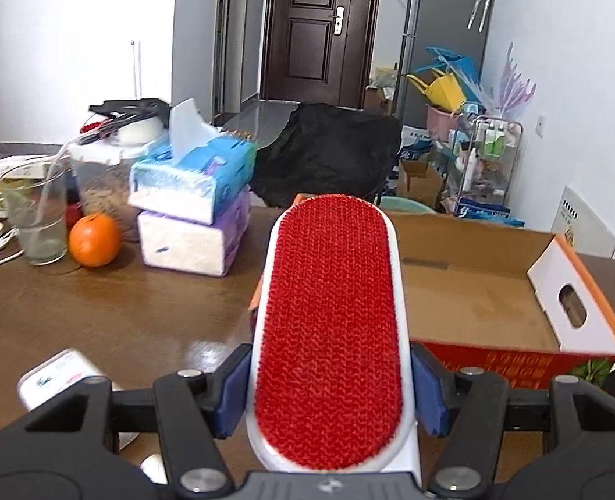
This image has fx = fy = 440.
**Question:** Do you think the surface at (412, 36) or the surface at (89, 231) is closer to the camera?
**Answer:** the surface at (89, 231)

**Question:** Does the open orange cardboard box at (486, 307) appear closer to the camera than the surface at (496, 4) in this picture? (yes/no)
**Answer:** yes

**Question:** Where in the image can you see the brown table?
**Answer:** (44, 318)

